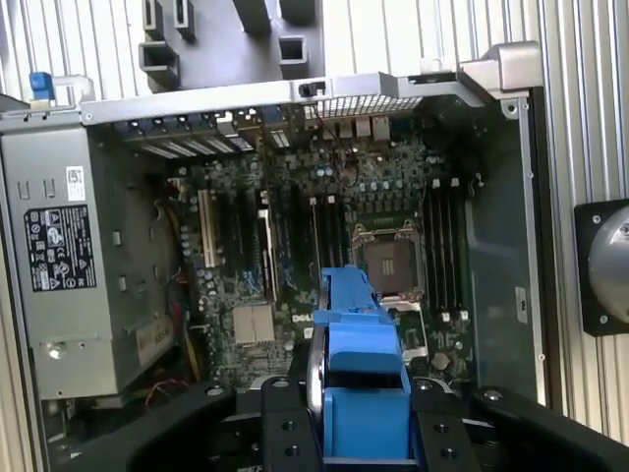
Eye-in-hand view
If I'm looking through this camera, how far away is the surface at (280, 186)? Around 435 mm
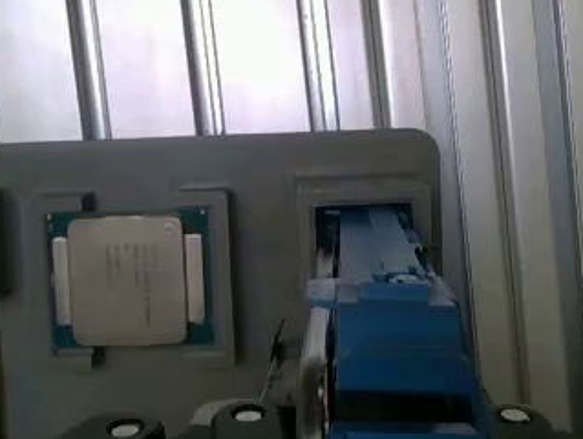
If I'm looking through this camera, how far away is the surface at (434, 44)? Around 240 mm
